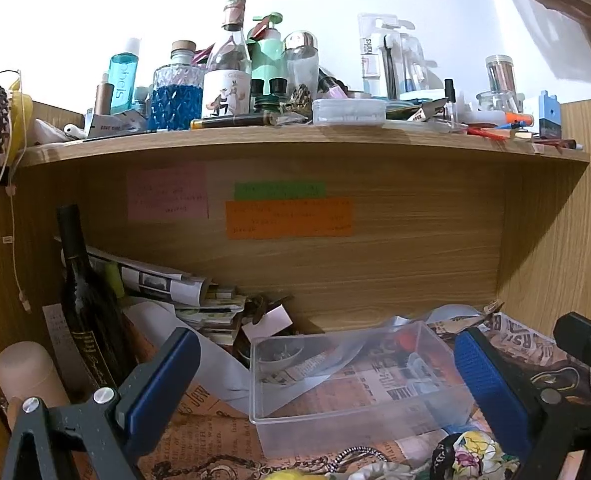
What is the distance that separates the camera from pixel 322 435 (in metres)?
0.27

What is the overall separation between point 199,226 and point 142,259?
121mm

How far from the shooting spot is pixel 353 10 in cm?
43.4

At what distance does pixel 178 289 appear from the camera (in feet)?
1.20

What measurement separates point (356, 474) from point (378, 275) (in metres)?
0.37

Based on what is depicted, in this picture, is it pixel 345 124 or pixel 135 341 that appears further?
pixel 135 341

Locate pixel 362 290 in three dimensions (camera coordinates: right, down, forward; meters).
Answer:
(0.117, 0.089, 0.523)

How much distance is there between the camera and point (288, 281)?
0.51 metres

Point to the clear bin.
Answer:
(353, 385)

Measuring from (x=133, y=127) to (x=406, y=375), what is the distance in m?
0.49

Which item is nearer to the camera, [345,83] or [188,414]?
[188,414]

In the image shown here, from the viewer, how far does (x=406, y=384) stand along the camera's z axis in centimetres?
39.0

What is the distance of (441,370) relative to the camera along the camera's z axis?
13.98 inches

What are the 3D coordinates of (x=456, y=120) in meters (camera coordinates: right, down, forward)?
(0.169, -0.130, 0.278)

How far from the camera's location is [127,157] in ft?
0.99

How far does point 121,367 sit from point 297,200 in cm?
35.1

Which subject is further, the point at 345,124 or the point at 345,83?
the point at 345,83

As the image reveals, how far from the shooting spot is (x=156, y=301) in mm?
360
